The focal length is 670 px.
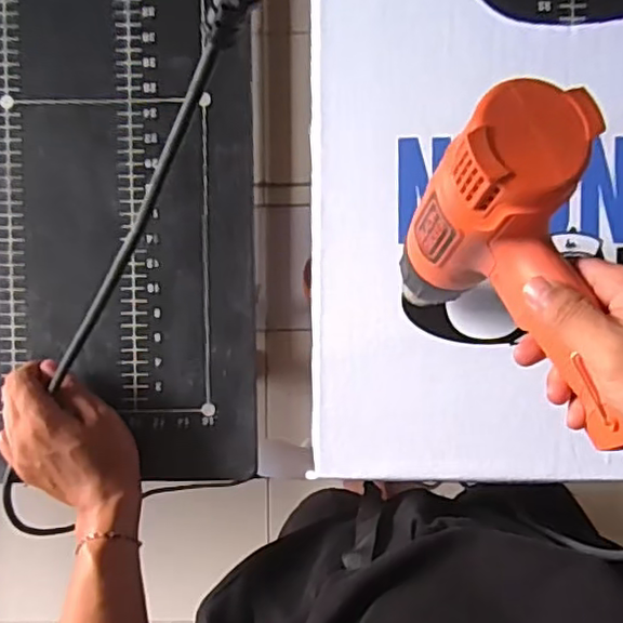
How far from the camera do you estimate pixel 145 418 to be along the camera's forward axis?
21.49 inches

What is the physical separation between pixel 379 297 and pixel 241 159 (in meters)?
0.157

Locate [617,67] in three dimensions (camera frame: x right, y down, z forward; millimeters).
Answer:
(244, -188, 564)

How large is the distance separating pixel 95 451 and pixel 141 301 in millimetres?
131

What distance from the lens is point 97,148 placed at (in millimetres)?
582

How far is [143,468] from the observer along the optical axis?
0.540 metres

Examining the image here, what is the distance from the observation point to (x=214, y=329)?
1.826 feet

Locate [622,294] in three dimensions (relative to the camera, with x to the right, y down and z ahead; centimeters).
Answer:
(14.9, -0.6, 32.2)

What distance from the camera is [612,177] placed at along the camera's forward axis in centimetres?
56.2

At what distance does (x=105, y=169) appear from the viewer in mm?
583

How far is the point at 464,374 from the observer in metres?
0.545

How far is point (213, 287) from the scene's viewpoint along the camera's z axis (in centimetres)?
56.1

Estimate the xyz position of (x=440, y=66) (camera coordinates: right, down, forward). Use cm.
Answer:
(10.5, -19.0, 57.4)

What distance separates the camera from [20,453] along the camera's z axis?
1.648 feet

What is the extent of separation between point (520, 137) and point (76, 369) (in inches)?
15.15

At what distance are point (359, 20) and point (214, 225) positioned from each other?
19.9 cm

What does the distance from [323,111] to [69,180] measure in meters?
0.216

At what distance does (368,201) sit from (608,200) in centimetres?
19.6
